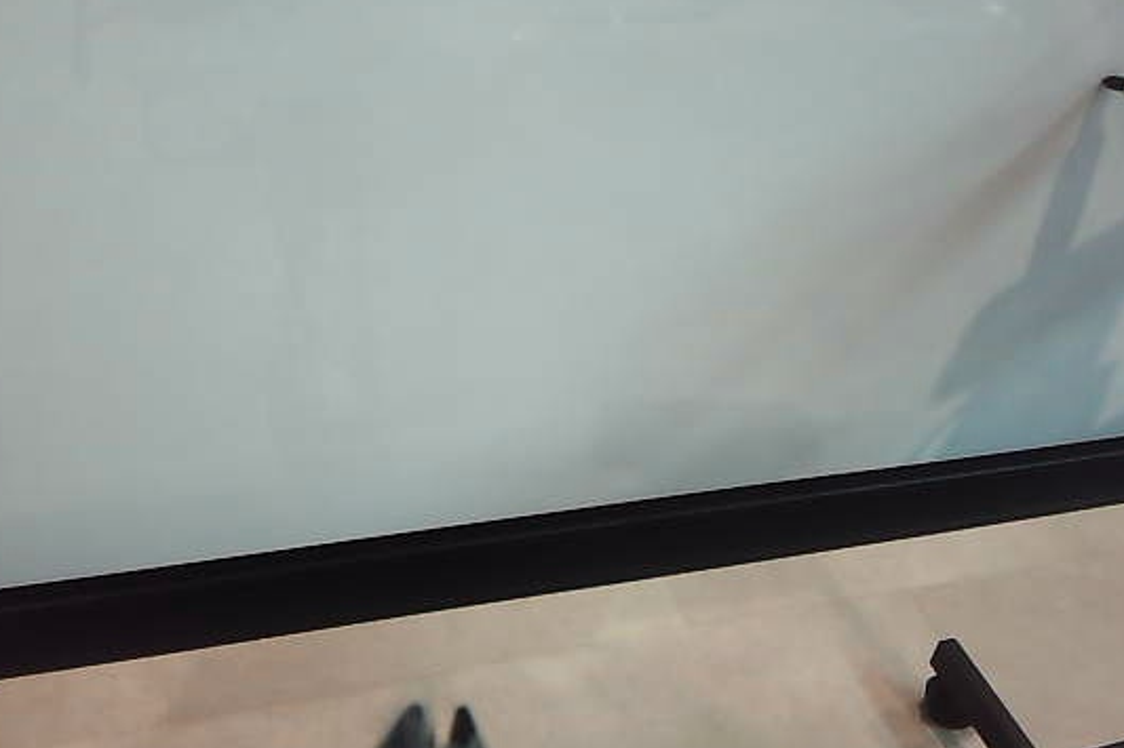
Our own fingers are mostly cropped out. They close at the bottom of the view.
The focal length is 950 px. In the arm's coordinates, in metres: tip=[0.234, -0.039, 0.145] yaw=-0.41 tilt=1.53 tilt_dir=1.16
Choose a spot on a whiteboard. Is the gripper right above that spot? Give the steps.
Whiteboard: pixel (300, 201)
Spot straight below the gripper: below the image
Error right in the image ≈ -0.059 m
Error up in the image ≈ 0.207 m
Image right, in the arm's axes = (cos(yaw), sin(yaw)) = (cos(-0.41), sin(-0.41)) = (0.917, -0.399)
Image up, in the arm's axes = (-sin(yaw), cos(yaw)) = (0.399, 0.917)
Move = error right * image right + error up * image up = -0.059 * (0.917, -0.399) + 0.207 * (0.399, 0.917) = (0.028, 0.213) m
New position = tip + move = (0.234, -0.039) + (0.028, 0.213) = (0.262, 0.174) m
Distance to move = sqrt(0.028^2 + 0.213^2) = 0.215 m
Lined up (within 0.02 m)? 0.215 >= 0.02, so no
